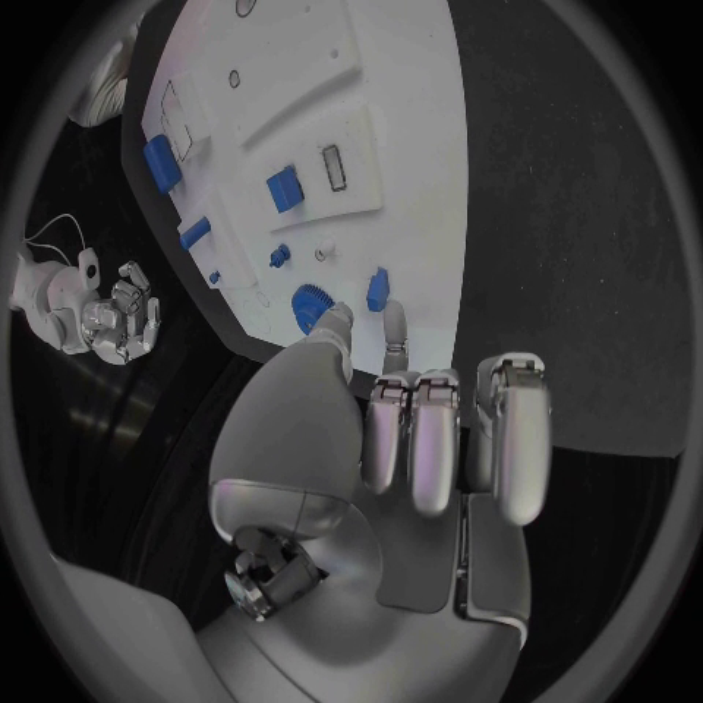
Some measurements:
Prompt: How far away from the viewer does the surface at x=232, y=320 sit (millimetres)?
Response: It's roughly 381 millimetres from the lens.

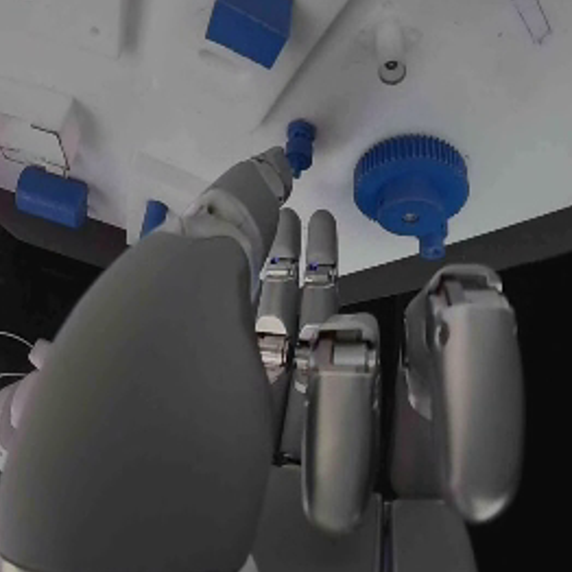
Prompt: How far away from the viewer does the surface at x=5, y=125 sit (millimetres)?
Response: It's roughly 106 millimetres from the lens.

